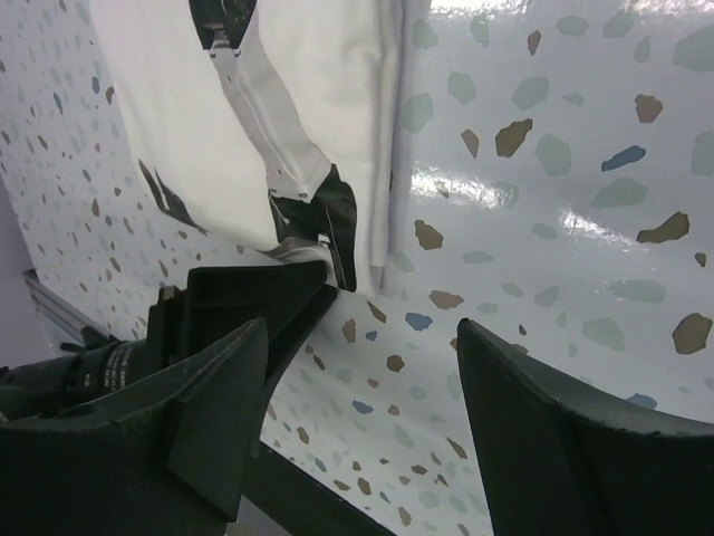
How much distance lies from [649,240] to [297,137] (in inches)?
7.08

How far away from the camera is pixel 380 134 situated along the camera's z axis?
22.2 centimetres

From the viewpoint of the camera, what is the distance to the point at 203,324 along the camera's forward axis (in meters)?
0.255

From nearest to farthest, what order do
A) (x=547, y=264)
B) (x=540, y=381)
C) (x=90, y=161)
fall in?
(x=540, y=381), (x=547, y=264), (x=90, y=161)

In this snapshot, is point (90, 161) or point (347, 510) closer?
point (347, 510)

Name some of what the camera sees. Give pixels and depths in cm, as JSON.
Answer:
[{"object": "white shirt", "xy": [322, 89], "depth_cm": 22.3}]

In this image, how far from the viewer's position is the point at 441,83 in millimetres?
207

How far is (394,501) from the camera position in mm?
357

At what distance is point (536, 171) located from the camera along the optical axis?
0.197m

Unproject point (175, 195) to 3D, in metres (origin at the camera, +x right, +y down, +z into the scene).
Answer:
(-0.137, -0.057, 0.315)

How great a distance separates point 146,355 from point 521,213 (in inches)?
8.45

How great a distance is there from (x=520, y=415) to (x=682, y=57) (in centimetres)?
14.7

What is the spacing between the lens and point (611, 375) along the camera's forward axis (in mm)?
212

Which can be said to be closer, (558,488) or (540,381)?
(558,488)

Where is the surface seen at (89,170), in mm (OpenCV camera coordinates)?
(-289, -110, 455)

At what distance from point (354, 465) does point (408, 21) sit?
32.7 centimetres

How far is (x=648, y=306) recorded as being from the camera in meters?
0.191

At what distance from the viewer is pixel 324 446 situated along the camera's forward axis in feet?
1.270
